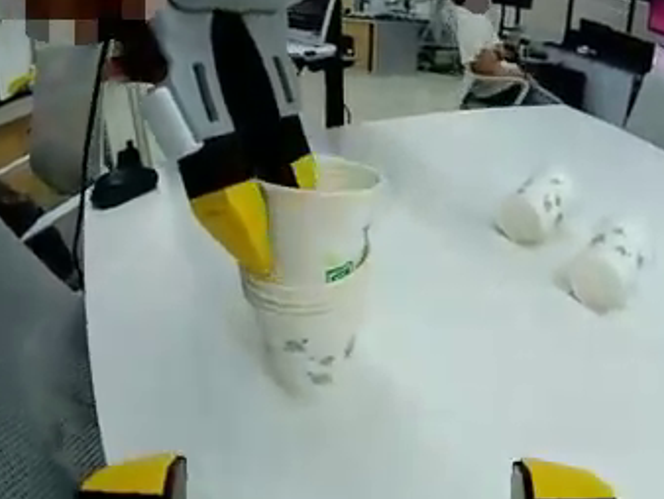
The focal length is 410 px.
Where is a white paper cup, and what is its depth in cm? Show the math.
Pixel: (319, 224)
Edges: (269, 227), (372, 214)
Apparent span = √((372 - 269)² + (227 - 214)²) = 104 px
Real span ≈ 5.1 cm
Distance = focal length × real span / apparent span = 410 × 5.1 / 104 = 20.1 cm
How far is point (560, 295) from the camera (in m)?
0.35
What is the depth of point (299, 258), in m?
0.20
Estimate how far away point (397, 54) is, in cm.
457.7
